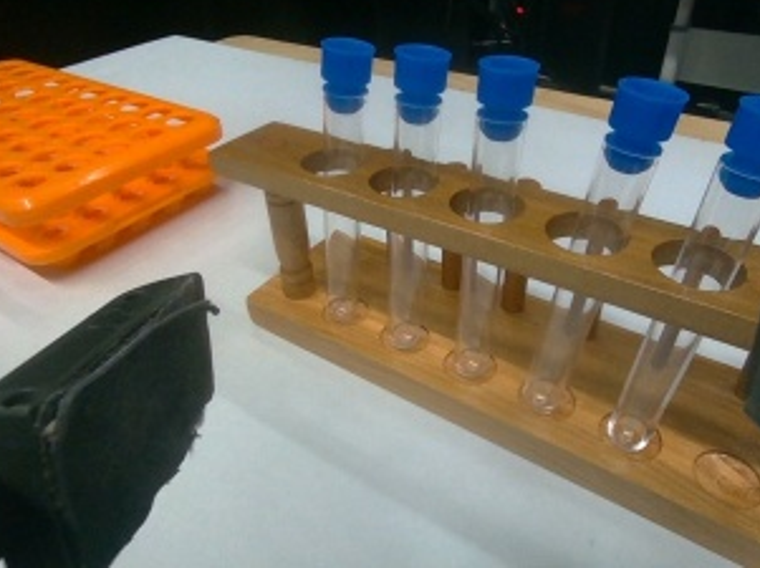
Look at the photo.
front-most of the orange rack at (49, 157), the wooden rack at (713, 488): the wooden rack
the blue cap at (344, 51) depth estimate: 16 centimetres
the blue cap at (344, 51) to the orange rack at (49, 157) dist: 22 centimetres
